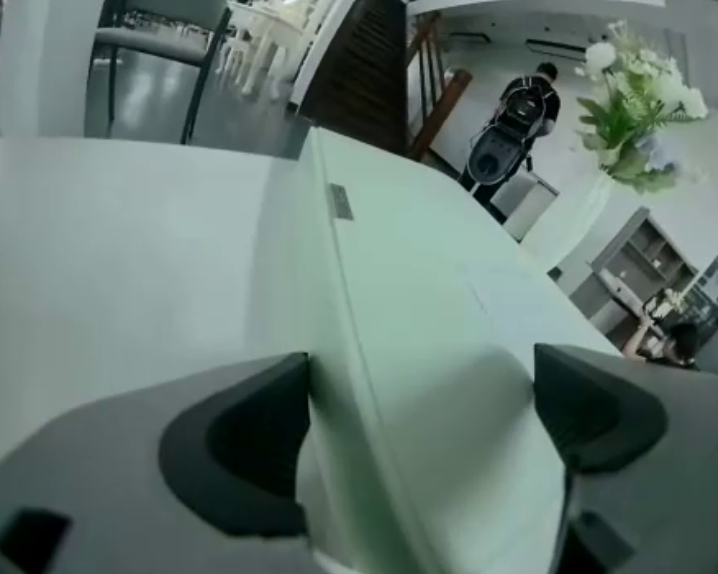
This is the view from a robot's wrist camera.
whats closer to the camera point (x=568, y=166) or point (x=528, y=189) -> point (x=568, y=166)
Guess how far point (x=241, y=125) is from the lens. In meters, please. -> 1.47 metres
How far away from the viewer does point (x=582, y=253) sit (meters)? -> 1.92 metres
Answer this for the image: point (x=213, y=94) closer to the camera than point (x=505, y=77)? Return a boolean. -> true
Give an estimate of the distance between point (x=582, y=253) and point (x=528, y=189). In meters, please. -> 1.08 metres
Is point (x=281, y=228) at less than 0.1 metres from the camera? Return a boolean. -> false
